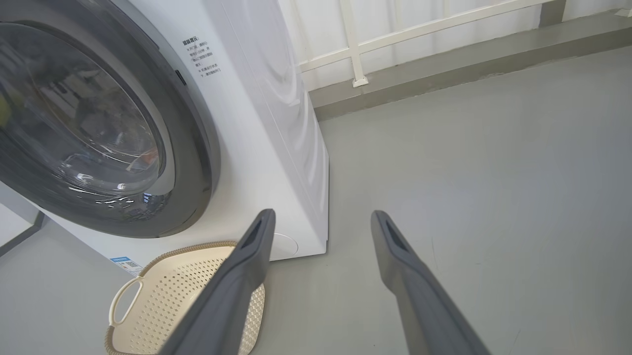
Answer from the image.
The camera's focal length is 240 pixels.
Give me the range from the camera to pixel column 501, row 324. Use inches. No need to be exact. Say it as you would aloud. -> Fourteen inches
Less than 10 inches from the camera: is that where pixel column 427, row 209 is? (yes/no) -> No
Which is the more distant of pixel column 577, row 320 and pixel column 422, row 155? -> Pixel column 422, row 155
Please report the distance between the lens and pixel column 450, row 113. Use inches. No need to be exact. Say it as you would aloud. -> Thirty-two inches
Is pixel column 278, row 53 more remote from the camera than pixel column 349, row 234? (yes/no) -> No
